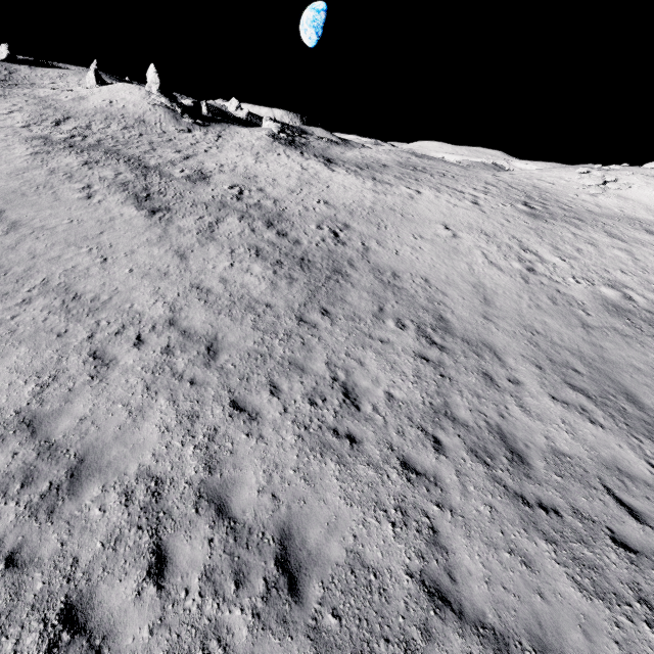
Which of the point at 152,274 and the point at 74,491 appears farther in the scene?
the point at 152,274

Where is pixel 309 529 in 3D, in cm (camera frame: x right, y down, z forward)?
(-31, 352, 567)

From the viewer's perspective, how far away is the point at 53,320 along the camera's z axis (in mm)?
9305

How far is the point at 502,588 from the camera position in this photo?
17.5 ft

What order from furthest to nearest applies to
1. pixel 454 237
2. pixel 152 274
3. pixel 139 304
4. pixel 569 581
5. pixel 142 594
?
pixel 454 237, pixel 152 274, pixel 139 304, pixel 569 581, pixel 142 594

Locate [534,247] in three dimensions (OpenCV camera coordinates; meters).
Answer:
(13.08, -4.98, 20.56)

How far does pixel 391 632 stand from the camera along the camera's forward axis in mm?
4664

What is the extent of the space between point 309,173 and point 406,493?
88.8 feet

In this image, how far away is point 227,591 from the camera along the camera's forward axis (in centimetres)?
479

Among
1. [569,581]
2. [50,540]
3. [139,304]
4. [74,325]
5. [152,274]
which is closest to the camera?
[50,540]

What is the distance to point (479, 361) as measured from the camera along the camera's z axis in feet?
35.0

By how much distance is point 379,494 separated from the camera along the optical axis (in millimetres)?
6395

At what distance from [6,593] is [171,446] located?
277 cm

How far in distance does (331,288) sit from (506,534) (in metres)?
9.38

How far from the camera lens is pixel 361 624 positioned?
4680 mm

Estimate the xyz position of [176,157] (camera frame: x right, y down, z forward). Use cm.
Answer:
(-1189, -1334, 2580)

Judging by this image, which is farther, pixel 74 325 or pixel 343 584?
pixel 74 325

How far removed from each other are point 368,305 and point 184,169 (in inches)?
754

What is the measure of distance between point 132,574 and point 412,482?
5.00 meters

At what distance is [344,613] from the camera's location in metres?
4.76

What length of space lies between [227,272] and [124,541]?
31.2ft

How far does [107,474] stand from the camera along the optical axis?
5.99m

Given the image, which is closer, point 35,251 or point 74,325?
point 74,325
